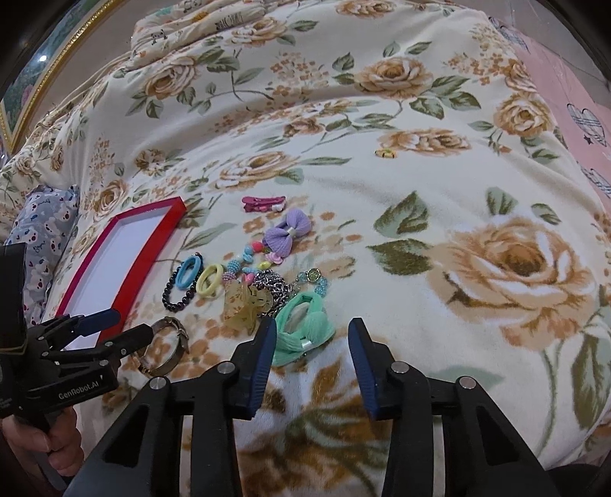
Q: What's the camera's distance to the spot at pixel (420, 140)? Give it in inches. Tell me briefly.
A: The camera sees the spot at pixel (420, 140) at a depth of 11.9in.
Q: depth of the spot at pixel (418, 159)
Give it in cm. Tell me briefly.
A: The distance from the camera to the spot at pixel (418, 159) is 26.9cm.
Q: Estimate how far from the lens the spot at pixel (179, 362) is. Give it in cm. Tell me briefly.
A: The distance from the camera to the spot at pixel (179, 362) is 15.5cm.
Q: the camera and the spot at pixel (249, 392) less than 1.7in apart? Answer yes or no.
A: no
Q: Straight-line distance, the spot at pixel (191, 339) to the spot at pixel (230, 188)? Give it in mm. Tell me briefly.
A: The distance separating the spot at pixel (191, 339) and the spot at pixel (230, 188) is roughly 242mm.
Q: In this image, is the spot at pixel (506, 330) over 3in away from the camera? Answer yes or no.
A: yes
